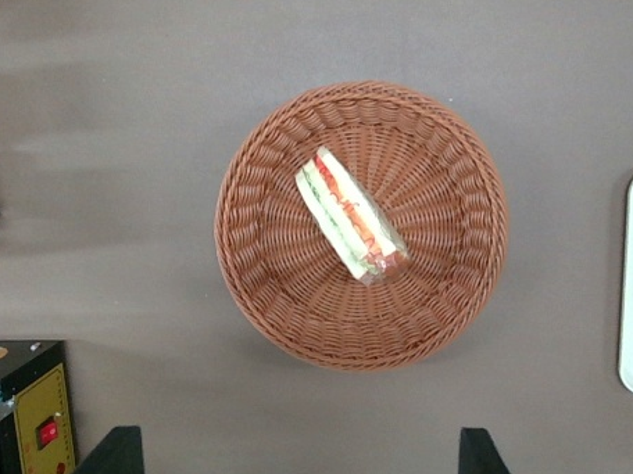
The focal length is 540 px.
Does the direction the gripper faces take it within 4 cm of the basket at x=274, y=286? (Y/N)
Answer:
N
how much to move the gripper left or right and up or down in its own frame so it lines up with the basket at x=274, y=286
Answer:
6.3 cm left, then 4.3 cm down.
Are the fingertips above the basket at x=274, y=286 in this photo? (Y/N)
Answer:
N.
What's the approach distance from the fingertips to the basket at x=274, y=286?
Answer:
42.7 cm forward.
